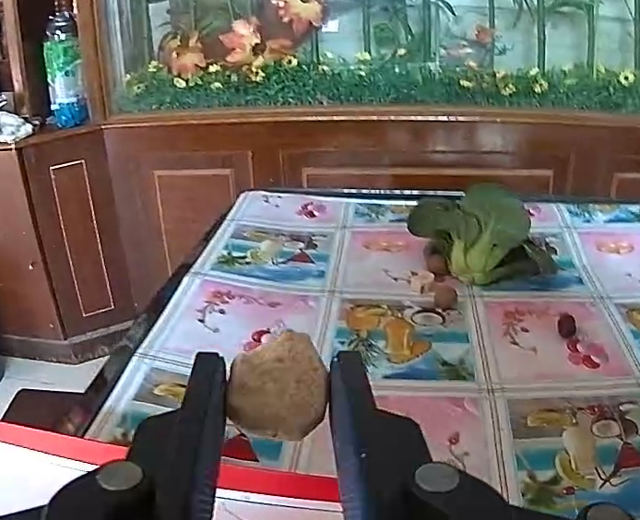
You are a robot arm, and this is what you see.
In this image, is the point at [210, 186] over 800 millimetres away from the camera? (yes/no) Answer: Yes.
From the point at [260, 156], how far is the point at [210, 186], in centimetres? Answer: 15.8 centimetres.
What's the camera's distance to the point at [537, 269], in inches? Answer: 21.5 inches.
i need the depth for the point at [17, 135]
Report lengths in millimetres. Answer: 1264 millimetres.
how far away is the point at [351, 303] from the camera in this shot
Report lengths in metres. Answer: 0.541 metres.
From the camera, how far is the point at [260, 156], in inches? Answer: 54.3 inches.
